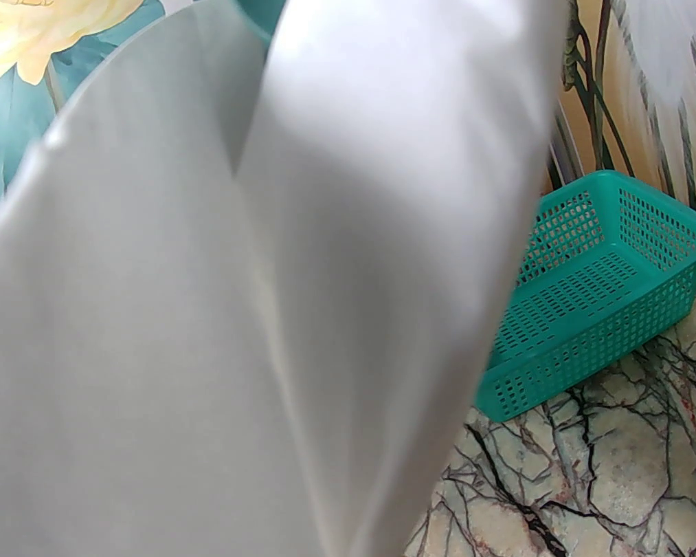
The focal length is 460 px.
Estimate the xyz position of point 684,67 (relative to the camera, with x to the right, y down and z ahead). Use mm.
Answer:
(421, -268, 397)

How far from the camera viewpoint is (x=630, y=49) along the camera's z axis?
0.473 meters

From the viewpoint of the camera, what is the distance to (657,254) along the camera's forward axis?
0.477 meters

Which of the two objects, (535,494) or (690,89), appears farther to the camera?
(690,89)

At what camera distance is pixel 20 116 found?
0.530m

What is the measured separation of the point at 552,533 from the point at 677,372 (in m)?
0.212

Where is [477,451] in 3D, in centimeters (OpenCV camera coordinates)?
(13.6, 17.8, 44.4)

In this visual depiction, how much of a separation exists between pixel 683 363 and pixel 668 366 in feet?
0.059

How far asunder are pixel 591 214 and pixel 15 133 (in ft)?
2.814

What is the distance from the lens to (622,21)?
0.451 m

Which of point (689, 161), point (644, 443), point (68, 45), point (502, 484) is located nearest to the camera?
point (644, 443)

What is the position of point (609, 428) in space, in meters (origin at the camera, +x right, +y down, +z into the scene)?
(0.256, 0.142, 0.376)

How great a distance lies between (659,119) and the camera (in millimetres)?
500

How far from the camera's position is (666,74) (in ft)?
1.433

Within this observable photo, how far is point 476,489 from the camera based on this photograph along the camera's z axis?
40.4 centimetres

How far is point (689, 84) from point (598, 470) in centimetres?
47.0

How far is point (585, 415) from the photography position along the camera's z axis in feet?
1.325

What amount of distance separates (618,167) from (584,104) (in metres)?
0.118

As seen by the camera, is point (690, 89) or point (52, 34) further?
point (52, 34)

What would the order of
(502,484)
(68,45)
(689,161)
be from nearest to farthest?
1. (502,484)
2. (689,161)
3. (68,45)

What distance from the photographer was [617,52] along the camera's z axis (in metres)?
0.502

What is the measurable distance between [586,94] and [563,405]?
499 millimetres

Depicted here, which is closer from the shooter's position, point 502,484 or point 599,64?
point 502,484
